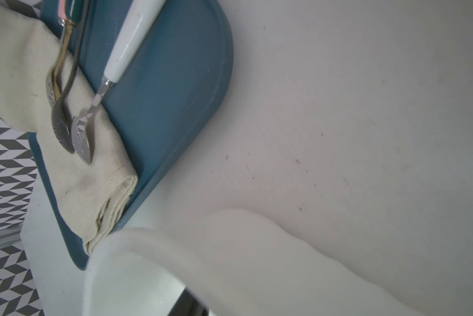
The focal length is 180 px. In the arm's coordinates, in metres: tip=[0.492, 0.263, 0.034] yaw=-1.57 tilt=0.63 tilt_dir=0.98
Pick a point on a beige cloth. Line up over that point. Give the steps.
Beige cloth: at (9, 46)
Spot straight below the gripper: (246, 252)
Offset right in the picture ~ -0.238 m
Offset up in the picture ~ 0.148 m
Picture right, in the arm's axes = (cos(yaw), sin(yaw)) = (cos(-1.57), sin(-1.57)) = (0.001, -1.000)
Picture up, in the arm's axes = (-sin(yaw), cos(yaw)) = (1.000, 0.001)
Move = offset right * picture right + offset up * picture up = -0.238 * (0.001, -1.000) + 0.148 * (1.000, 0.001) = (0.148, 0.238) m
Target = tip + move = (0.492, 0.263) + (0.148, 0.238) = (0.640, 0.501) m
Length of the move = sqrt(0.148**2 + 0.238**2) = 0.280 m
Lined up before moving (within 0.02 m)? 0.280 >= 0.02, so no
